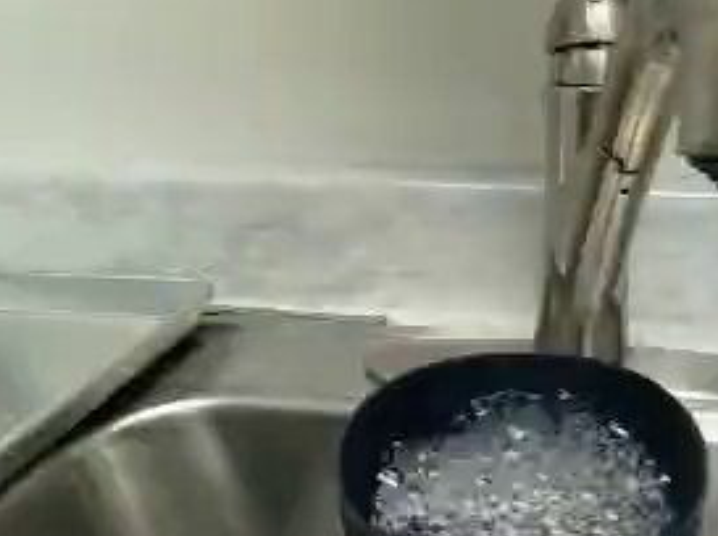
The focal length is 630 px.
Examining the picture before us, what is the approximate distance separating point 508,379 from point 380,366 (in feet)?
0.850

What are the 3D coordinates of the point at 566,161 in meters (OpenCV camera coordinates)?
(0.099, -0.052, 0.311)

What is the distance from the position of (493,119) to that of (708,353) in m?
0.204

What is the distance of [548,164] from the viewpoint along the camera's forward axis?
325 millimetres

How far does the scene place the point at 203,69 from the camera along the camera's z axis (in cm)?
49.3

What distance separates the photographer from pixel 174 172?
19.96 inches

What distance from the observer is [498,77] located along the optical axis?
426mm

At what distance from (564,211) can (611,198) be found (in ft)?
0.121

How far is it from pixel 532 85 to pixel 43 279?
37.3cm

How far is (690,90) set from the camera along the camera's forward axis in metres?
0.129

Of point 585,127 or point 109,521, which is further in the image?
point 109,521

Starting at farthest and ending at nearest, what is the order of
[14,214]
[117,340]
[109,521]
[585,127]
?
[14,214] > [117,340] > [109,521] > [585,127]

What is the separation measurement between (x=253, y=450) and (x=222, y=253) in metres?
0.167

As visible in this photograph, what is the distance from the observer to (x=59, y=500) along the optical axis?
34.3cm

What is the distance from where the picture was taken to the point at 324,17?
17.81 inches

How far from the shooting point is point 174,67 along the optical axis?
49.9 centimetres

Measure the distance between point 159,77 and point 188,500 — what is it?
283mm

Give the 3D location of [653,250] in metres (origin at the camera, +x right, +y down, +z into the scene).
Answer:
(0.189, -0.015, 0.398)

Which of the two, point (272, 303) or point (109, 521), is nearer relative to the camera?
point (109, 521)

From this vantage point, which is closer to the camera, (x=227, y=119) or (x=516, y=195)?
(x=516, y=195)

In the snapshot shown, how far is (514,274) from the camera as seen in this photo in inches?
17.04

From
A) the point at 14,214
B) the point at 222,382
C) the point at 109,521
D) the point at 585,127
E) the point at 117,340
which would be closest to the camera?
the point at 585,127

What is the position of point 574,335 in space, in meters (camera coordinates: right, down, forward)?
(0.112, 0.033, 0.324)
